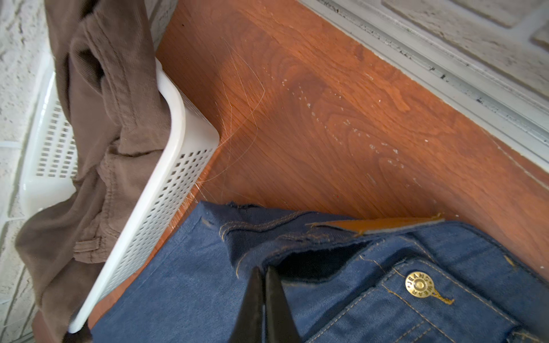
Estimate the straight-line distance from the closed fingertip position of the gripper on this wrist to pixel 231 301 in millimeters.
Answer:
200

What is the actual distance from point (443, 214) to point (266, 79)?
21.6 cm

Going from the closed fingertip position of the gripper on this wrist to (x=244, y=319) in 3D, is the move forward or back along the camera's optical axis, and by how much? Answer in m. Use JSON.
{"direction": "back", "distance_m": 0.031}

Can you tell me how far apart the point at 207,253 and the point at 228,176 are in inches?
4.18

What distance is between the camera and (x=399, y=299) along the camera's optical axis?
6.61 inches

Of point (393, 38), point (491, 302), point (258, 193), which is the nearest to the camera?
point (491, 302)

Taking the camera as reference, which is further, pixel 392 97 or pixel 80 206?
pixel 80 206

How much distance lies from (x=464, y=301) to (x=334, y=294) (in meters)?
0.097

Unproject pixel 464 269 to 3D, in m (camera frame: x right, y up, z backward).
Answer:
(0.156, -0.075, -0.151)

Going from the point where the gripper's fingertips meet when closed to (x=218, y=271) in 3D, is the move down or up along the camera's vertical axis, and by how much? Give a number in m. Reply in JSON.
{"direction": "down", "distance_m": 0.082}

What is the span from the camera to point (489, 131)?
0.497ft

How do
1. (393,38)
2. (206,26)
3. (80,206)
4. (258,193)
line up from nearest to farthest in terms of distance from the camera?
(393,38), (258,193), (206,26), (80,206)

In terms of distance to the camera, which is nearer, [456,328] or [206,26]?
[456,328]

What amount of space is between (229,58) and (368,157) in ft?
0.684

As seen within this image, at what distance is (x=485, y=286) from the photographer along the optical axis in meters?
0.145

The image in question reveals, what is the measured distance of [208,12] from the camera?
27.2 cm

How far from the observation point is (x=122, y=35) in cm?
13.9

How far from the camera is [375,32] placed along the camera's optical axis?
0.185 metres

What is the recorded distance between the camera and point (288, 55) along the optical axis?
0.222 m

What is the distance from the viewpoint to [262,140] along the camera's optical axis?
0.238 meters

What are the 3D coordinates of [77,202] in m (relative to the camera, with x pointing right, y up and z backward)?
(-0.312, -0.055, -0.318)

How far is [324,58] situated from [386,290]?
221mm

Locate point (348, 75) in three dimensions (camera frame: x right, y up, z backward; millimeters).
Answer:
(84, 88, -195)

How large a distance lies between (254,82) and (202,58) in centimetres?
9.6

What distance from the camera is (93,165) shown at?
0.993 ft

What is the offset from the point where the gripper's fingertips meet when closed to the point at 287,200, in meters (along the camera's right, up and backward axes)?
(0.027, 0.015, -0.131)
